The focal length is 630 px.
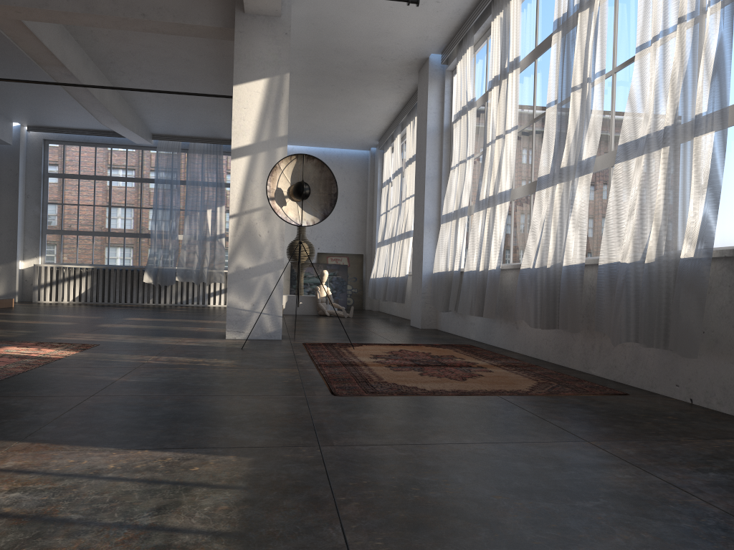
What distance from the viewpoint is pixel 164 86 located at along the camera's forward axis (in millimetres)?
11032

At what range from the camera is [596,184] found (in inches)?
197

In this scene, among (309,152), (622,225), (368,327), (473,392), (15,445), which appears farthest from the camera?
(309,152)

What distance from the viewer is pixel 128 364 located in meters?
4.52

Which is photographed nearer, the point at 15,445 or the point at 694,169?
the point at 15,445

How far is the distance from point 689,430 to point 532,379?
1.47 m

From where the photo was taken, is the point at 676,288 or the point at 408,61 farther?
the point at 408,61

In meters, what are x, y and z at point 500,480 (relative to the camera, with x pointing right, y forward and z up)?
(0.35, 2.06, -0.62)

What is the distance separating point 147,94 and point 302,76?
128 inches

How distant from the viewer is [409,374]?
440cm

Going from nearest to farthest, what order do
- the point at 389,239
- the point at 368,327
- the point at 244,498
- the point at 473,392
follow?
the point at 244,498, the point at 473,392, the point at 368,327, the point at 389,239

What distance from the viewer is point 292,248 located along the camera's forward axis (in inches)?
492

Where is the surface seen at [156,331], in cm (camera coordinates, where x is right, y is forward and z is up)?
(-279, 747, -50)

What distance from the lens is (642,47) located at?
4.18 metres

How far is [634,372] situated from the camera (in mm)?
4191

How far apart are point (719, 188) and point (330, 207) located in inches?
156

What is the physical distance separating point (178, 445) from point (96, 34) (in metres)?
8.26

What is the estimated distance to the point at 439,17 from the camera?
7884 millimetres

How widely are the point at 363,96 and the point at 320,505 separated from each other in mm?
10325

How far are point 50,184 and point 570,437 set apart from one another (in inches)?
591

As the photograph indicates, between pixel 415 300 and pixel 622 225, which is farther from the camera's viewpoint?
pixel 415 300

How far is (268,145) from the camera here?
268 inches

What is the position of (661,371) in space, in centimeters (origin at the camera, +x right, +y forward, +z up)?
(165, 391, -51)
